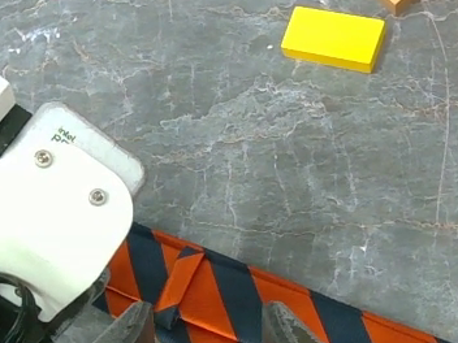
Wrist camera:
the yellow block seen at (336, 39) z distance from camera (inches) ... 11.7
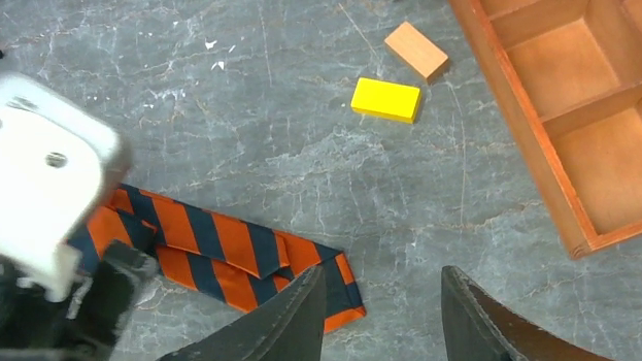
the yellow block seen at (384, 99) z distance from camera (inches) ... 13.5
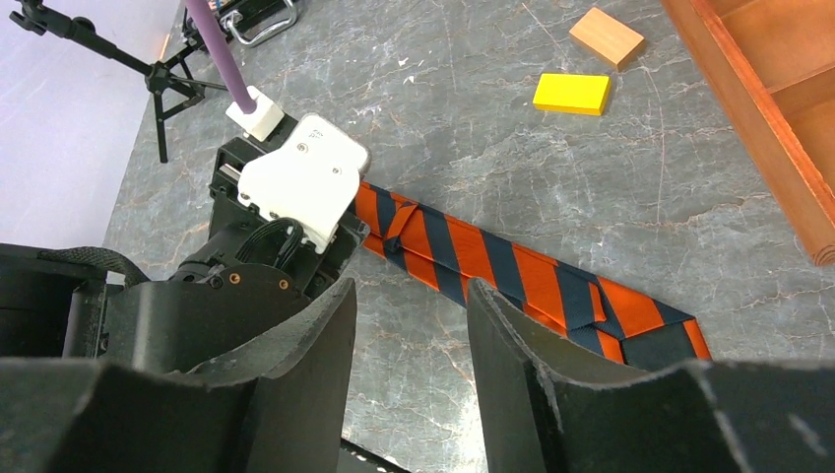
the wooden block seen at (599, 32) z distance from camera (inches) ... 12.2
